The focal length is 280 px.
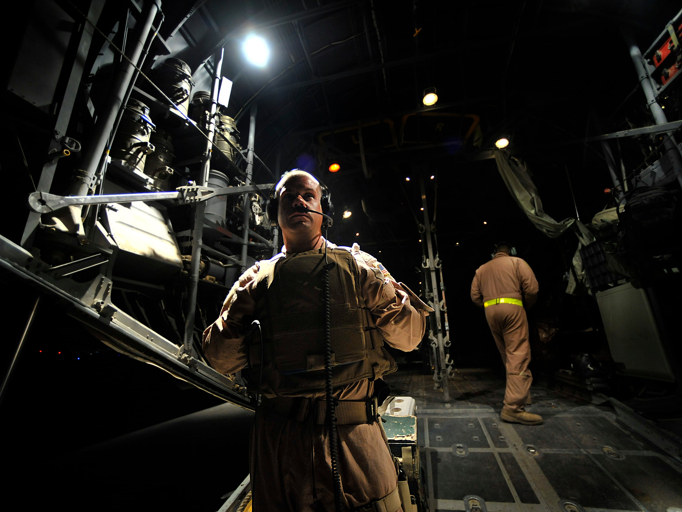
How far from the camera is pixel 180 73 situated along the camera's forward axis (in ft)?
15.3

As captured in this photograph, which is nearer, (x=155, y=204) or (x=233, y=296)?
(x=233, y=296)

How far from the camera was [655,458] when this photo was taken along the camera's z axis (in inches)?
103

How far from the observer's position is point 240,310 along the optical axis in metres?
1.44

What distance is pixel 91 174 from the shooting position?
2950 millimetres

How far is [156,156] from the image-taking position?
4522 mm

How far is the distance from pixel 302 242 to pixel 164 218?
13.5 ft

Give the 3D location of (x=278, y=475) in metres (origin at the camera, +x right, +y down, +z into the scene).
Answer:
(-0.27, 0.94, 1.19)

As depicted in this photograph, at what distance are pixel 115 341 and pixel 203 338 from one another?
2.01 m

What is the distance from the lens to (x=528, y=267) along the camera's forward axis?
4255mm

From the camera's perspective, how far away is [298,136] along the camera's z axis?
771cm

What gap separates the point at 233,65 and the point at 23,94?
436cm

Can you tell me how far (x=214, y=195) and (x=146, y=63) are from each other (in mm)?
2763

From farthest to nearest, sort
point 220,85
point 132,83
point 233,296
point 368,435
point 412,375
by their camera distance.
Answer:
point 412,375
point 220,85
point 132,83
point 233,296
point 368,435

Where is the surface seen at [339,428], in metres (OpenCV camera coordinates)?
(0.00, 0.75, 1.21)

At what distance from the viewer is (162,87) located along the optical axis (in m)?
4.58

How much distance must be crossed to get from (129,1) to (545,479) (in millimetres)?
7023

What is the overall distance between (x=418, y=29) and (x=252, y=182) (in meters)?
4.80

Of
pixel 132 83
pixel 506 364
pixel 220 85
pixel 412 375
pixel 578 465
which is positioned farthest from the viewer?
pixel 412 375

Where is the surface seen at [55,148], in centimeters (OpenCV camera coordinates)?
(-277, -104, 277)

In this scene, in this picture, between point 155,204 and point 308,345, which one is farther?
point 155,204

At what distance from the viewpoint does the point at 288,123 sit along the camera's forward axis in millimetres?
7614
